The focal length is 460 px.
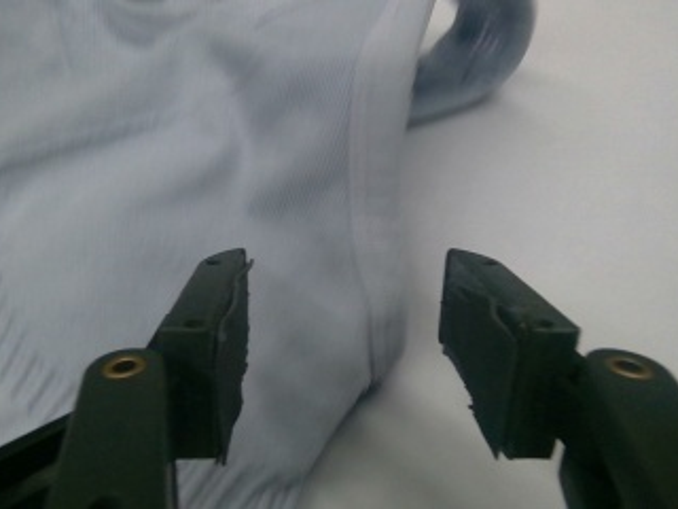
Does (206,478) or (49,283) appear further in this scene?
(49,283)

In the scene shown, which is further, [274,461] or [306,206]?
[306,206]

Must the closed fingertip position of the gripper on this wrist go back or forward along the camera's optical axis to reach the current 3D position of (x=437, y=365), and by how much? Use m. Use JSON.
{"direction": "forward", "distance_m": 0.020}

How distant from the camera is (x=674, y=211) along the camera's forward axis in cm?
16.3

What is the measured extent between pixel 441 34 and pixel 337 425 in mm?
191

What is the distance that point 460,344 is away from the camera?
0.090m

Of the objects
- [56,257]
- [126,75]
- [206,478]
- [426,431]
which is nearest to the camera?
[206,478]

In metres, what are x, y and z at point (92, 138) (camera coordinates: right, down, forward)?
(-0.104, -0.049, 0.186)

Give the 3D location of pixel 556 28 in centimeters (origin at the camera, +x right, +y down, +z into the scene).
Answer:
(10.3, -10.8, 22.6)

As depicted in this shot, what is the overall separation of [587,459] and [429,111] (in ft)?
0.510

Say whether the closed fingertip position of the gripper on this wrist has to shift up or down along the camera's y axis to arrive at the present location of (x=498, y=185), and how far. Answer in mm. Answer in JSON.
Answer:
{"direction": "up", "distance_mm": 31}

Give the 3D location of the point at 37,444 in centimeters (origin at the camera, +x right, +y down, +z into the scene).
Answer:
(-4.1, 2.6, 5.9)

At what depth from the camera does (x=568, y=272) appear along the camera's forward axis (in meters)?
0.150

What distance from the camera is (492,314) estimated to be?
7.9cm

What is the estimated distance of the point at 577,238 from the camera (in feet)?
0.515

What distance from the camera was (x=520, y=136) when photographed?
185 mm

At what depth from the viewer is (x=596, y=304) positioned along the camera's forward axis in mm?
143

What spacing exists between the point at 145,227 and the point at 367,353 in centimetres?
9.3

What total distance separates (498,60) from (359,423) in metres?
0.158

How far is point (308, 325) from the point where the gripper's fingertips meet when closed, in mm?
19

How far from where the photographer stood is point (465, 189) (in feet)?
0.555

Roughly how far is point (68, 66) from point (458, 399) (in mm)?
228

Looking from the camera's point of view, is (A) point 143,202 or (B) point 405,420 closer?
(B) point 405,420

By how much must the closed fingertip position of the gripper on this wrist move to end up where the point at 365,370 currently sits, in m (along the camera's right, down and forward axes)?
(0.006, 0.022, 0.002)

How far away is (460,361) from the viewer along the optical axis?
90 mm

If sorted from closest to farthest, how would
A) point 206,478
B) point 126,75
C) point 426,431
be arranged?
point 206,478 < point 426,431 < point 126,75

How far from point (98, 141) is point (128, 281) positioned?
77mm
